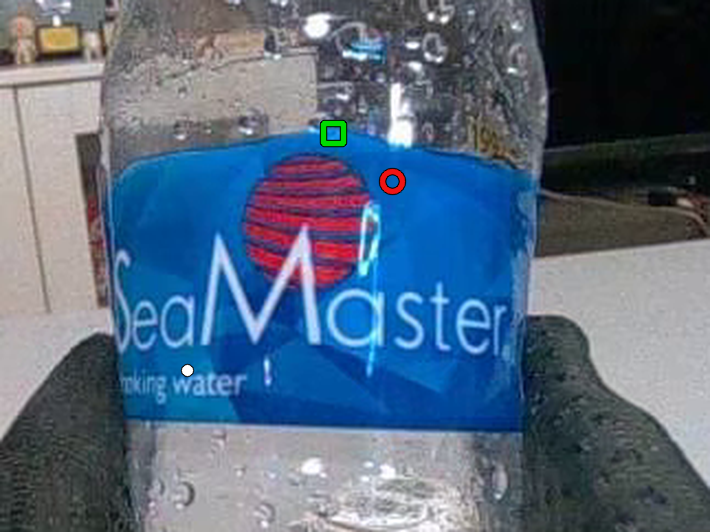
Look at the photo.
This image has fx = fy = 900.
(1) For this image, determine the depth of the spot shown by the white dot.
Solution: ~8.1 cm
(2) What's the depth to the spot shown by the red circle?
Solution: ~8.1 cm
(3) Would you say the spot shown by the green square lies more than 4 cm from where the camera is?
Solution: Yep
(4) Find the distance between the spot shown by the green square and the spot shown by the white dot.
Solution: ~2.5 cm
